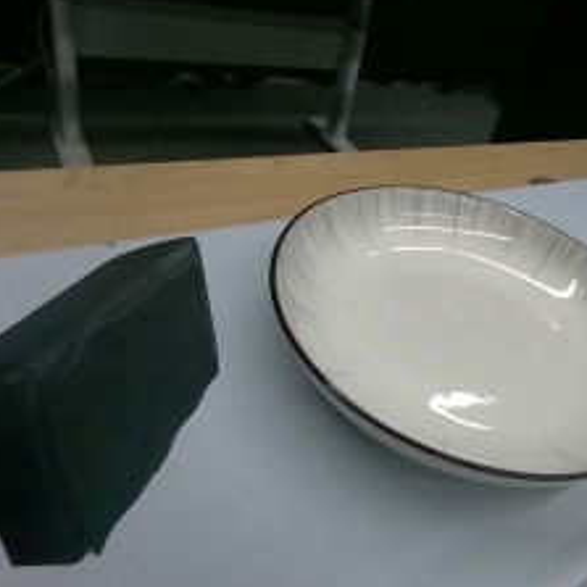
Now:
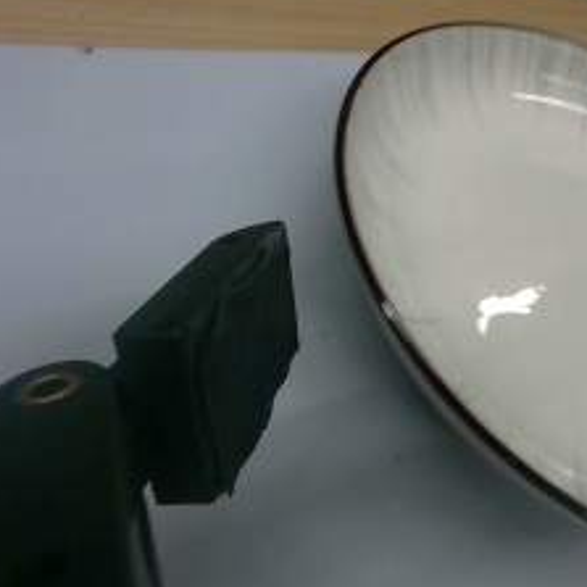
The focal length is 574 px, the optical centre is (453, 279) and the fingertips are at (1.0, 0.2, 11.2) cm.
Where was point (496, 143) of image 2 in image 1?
[390, 262]
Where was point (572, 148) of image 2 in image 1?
[446, 256]
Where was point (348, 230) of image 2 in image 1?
[282, 325]
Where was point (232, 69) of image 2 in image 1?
[202, 242]
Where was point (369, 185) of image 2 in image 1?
[295, 297]
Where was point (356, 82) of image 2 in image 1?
[281, 238]
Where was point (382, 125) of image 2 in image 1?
[302, 260]
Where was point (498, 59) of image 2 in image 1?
[382, 208]
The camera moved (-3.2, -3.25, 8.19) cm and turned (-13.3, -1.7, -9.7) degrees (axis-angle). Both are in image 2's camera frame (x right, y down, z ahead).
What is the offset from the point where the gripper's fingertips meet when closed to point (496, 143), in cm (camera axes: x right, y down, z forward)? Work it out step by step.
Match in image 1: (390, 262)
Lens distortion: small
Without the rotation = (390, 262) rotated by (13.3, 1.7, 9.7) degrees = (421, 117)
Disparity in x = 421 − 496 = -75 px
Pixels from centre = 421 − 453 = -32 px
Depth = (focal length × move right − pixels from centre × move ahead) / disparity = (574 × (-3.2) − (-32) × 8.19) / (-75) = (-1836.8 − (-262.08)) / (-75) = -1574.72 / (-75) = 21.0 cm
Right of the camera = (x − centre x) × depth / focal length = (496 − 453) × 21.0 / 574 = 1.6 cm
Down from the camera = (y − centre y) × depth / focal length = (143 − 279) × 21.0 / 574 = -5.0 cm
From the fingertips = (right, down, depth) − fingertips = (1.6, -5.0, 21.0) − (1.0, 0.2, 11.2) = (0.6, -5.2, 9.8) cm
Would the fingertips close on that exact spot? no
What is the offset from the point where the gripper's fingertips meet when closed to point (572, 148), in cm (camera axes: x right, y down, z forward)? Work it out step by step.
Match in image 1: (446, 256)
Lens distortion: small
Without the rotation = (446, 256) rotated by (13.3, 1.7, 9.7) degrees = (479, 120)
Disparity in x = 479 − 572 = -93 px
Pixels from centre = 479 − 453 = 26 px
Depth = (focal length × move right − pixels from centre × move ahead) / disparity = (574 × (-3.2) − 26 × 8.19) / (-93) = (-1836.8 − 212.94) / (-93) = -2049.74 / (-93) = 22.0 cm
Right of the camera = (x − centre x) × depth / focal length = (572 − 453) × 22.0 / 574 = 4.6 cm
Down from the camera = (y − centre y) × depth / focal length = (148 − 279) × 22.0 / 574 = -5.0 cm
From the fingertips = (right, down, depth) − fingertips = (4.6, -5.0, 22.0) − (1.0, 0.2, 11.2) = (3.6, -5.2, 10.8) cm
Would the fingertips close on that exact spot? no
